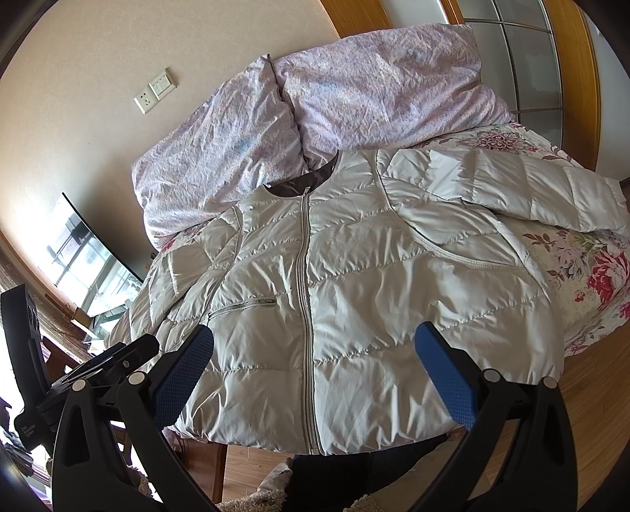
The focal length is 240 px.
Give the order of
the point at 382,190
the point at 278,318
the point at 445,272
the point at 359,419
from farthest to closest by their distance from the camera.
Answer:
the point at 382,190, the point at 278,318, the point at 445,272, the point at 359,419

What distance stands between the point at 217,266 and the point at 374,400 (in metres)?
0.340

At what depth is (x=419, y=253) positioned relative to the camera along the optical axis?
265 millimetres

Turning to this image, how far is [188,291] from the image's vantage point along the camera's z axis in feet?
1.365

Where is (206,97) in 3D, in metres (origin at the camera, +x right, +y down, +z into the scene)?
(-0.343, -0.506, 0.593)

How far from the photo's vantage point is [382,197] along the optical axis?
1.147 ft

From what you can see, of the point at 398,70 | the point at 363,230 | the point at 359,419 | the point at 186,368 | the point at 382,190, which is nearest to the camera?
the point at 186,368

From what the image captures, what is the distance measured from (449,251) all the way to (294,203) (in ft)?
1.023

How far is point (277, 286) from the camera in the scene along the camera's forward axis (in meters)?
0.318

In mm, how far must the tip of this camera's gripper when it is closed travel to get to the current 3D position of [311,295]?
158

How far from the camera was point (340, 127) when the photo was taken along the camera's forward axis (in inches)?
20.31

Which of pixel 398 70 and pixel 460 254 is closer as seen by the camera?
pixel 460 254

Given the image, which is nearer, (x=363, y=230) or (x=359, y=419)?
(x=359, y=419)

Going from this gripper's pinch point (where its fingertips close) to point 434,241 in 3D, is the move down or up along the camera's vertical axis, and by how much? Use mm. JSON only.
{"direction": "up", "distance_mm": 54}

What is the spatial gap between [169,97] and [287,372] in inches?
34.12

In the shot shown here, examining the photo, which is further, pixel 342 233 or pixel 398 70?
pixel 398 70

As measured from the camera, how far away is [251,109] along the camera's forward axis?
0.524 m

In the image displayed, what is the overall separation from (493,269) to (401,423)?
0.178m

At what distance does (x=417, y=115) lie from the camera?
454mm

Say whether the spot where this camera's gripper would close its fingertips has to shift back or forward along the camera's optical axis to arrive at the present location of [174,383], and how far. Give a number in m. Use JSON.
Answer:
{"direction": "back", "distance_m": 0.060}

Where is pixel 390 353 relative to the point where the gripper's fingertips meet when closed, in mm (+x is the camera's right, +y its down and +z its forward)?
(69, 53, 74)

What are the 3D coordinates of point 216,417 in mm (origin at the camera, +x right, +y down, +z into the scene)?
(-103, 171, 201)

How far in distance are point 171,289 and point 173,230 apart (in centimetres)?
33.7

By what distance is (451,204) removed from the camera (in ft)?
0.897

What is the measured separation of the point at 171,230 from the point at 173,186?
0.143 metres

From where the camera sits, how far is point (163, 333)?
0.366m

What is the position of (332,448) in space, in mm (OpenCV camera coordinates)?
(16, 173, 168)
